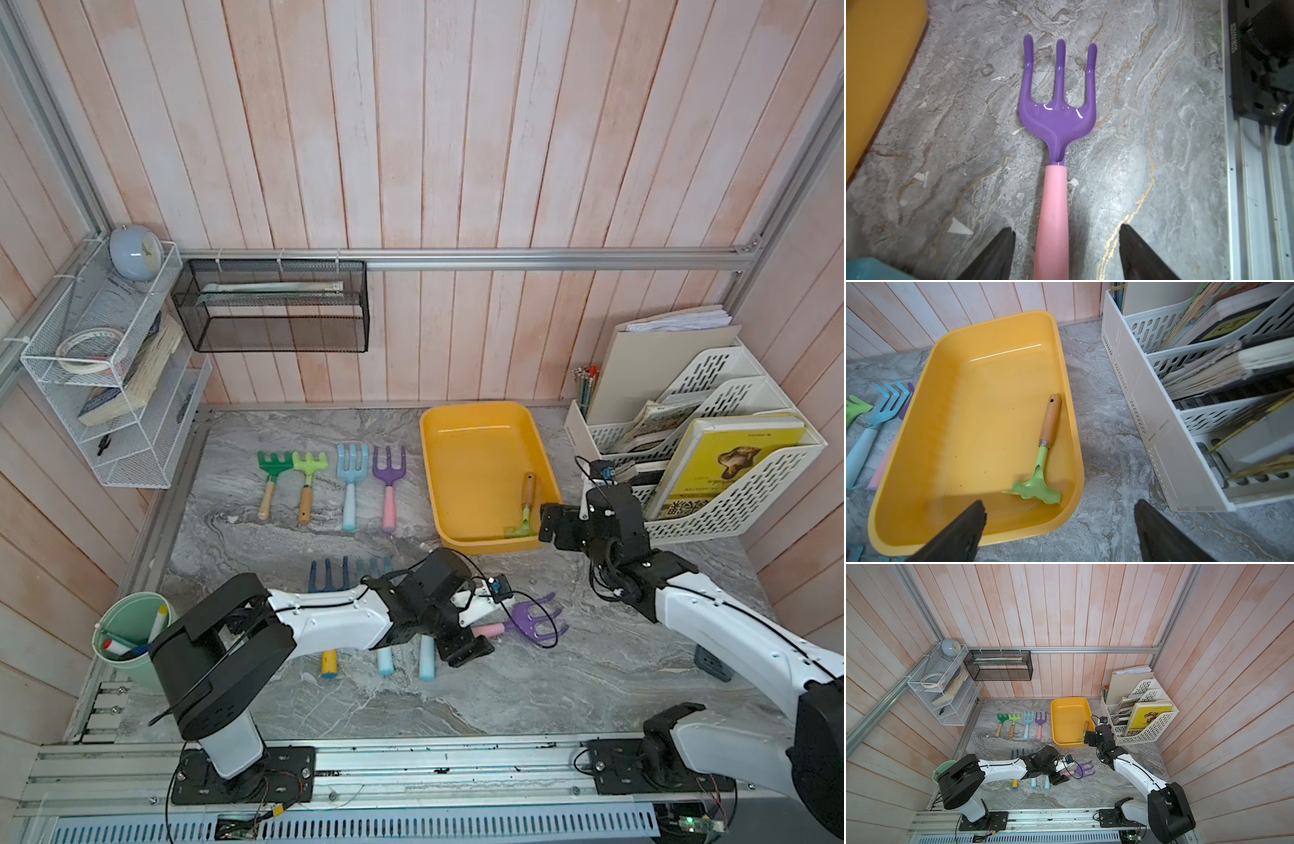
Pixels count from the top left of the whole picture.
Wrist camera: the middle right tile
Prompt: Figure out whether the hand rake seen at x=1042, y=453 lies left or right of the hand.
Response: Left, that's it.

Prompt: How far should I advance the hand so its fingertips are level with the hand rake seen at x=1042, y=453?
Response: It's 5.0 inches.

